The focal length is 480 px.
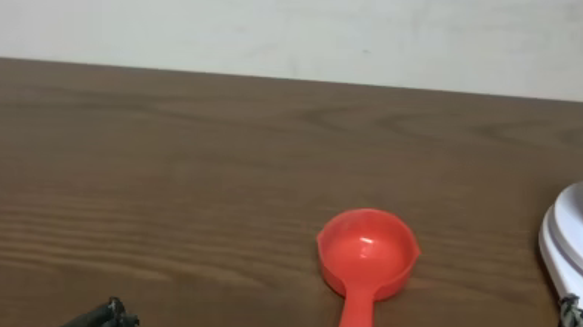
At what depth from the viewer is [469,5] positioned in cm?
53.5

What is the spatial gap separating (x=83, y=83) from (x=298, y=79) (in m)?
0.253

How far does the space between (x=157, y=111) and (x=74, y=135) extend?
0.278ft

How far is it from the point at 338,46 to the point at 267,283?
0.347m

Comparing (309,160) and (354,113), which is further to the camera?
(354,113)

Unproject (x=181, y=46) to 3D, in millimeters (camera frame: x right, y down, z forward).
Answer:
(-133, -143, 611)

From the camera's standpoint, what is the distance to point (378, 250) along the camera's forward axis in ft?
1.077

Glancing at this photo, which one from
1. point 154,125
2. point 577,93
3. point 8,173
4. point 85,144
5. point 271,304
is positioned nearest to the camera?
point 271,304

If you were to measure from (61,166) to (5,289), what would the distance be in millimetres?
145

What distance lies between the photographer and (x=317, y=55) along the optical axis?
59.1 cm

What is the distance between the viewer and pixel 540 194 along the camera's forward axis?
1.336 ft

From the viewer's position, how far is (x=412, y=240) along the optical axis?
0.310 metres

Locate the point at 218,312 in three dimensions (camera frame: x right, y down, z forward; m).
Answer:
(-0.044, 0.092, 0.304)

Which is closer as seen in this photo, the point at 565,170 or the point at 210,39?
the point at 565,170

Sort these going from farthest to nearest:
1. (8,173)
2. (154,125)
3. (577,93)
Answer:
(577,93), (154,125), (8,173)

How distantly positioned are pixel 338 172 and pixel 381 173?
0.129ft

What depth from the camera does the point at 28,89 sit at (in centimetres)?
58.0

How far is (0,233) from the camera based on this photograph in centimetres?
37.1

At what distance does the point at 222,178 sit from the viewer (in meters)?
0.430

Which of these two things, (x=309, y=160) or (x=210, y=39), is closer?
(x=309, y=160)

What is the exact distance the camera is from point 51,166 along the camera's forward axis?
0.446m

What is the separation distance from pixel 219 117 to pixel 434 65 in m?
0.266

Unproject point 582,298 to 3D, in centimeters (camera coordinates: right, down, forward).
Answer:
(18.1, 8.4, 27.8)
